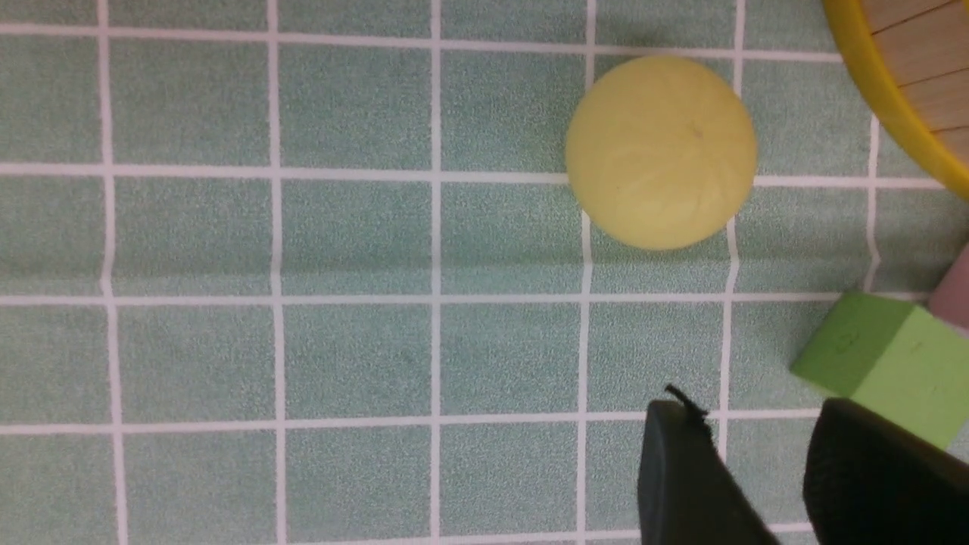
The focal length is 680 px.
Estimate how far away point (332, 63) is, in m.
0.212
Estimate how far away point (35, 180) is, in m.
0.206
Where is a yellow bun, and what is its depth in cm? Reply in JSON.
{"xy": [661, 141], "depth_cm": 18.6}
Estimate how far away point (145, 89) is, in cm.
20.7
